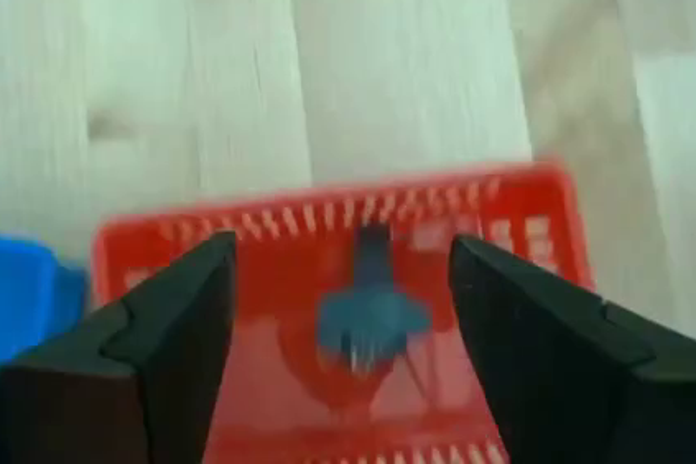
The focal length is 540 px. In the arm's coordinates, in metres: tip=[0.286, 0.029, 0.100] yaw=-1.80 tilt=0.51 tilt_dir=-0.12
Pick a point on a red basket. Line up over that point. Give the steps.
Red basket: pixel (334, 259)
Spot straight below the gripper: (340, 250)
Offset right in the picture ≈ -0.001 m
Offset up in the picture ≈ -0.003 m
Picture right, in the arm's axes = (cos(yaw), sin(yaw)) = (cos(-1.80), sin(-1.80)) = (-0.227, -0.974)
Picture up, in the arm's axes = (-sin(yaw), cos(yaw)) = (0.974, -0.227)
Move = offset right · picture right + offset up · picture up = -0.001 · (-0.227, -0.974) + (-0.003) · (0.974, -0.227) = (-0.003, 0.002) m
New position = tip + move = (0.286, 0.029) + (-0.003, 0.002) = (0.283, 0.031) m
Length of the move = √((-0.003)² + 0.002²) = 0.004 m
Lined up before moving (within 0.02 m)? 0.004 < 0.02, so yes
